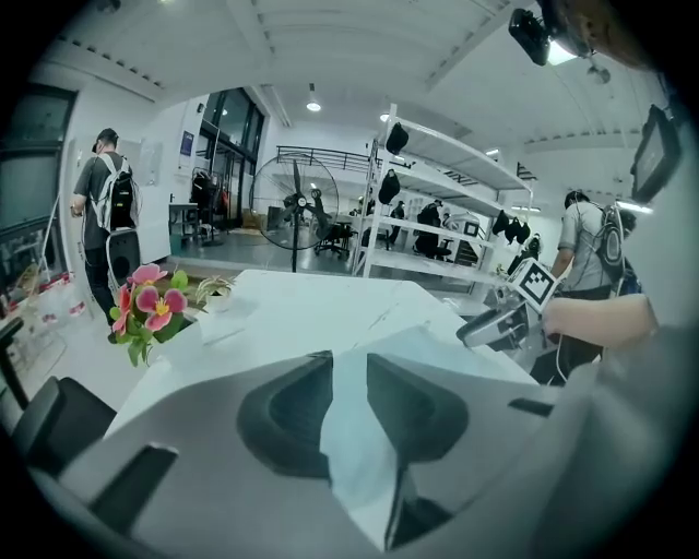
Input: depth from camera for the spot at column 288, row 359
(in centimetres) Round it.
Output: About 24 centimetres
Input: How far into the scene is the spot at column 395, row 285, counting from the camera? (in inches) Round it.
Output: About 25 inches
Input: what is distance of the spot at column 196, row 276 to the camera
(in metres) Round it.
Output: About 1.52 metres
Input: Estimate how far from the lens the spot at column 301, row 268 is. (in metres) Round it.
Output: About 2.11 metres
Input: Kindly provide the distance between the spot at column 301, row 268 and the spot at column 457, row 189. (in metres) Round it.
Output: About 1.94 metres
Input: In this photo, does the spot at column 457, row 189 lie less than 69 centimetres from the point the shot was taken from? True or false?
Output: False
